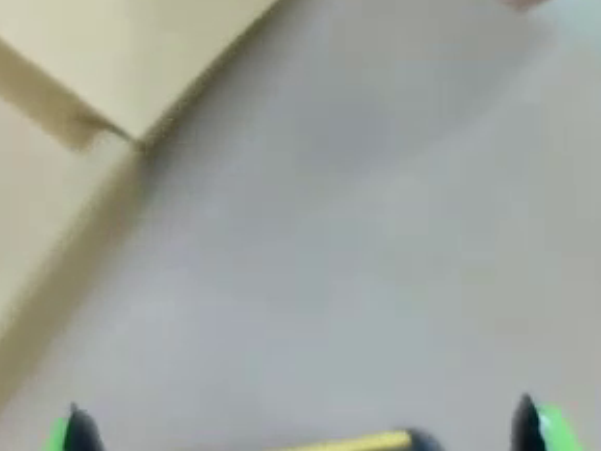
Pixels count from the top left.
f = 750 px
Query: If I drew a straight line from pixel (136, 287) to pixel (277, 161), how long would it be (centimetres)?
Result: 10.8cm
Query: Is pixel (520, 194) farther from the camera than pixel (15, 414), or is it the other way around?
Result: pixel (520, 194)
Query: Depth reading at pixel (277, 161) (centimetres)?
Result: 43.3cm
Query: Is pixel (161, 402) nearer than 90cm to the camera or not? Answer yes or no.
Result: yes
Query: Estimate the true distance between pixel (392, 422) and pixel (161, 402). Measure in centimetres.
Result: 12.4cm
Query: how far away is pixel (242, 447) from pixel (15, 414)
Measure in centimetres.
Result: 12.2cm
